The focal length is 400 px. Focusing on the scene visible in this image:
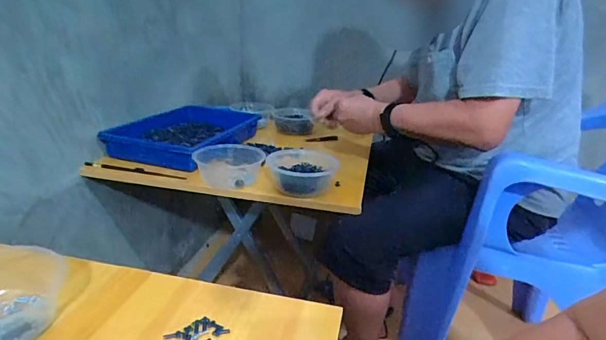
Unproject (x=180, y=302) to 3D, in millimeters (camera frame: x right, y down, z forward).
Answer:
(-136, 148, 448)

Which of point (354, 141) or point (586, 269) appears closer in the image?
point (586, 269)

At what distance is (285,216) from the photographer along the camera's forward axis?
0.94m

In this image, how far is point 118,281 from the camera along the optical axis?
1.537ft

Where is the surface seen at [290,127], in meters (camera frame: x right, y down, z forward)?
(-0.031, -0.105, 0.994)

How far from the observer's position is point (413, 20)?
103.9cm

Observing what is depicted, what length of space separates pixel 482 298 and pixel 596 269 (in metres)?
0.44

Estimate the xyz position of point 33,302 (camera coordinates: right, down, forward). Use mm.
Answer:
(-288, 142, 430)

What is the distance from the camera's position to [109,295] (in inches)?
17.52

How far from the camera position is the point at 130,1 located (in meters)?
0.76

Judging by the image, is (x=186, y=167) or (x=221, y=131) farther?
(x=221, y=131)

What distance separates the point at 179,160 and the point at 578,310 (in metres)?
0.71

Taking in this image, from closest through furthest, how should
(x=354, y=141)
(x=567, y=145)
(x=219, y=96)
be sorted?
(x=567, y=145)
(x=354, y=141)
(x=219, y=96)

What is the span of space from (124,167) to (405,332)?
62.1cm

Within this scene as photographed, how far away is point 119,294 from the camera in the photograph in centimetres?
44.8

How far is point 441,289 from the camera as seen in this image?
2.325 feet

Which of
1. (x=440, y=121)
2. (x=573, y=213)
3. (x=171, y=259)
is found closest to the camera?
(x=440, y=121)

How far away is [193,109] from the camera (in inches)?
36.29

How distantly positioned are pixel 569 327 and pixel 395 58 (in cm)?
89.3

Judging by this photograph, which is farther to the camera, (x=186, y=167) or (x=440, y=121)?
(x=186, y=167)

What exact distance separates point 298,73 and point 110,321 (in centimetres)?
99.5

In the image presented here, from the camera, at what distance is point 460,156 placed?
2.360 feet

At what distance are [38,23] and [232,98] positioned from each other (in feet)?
2.26
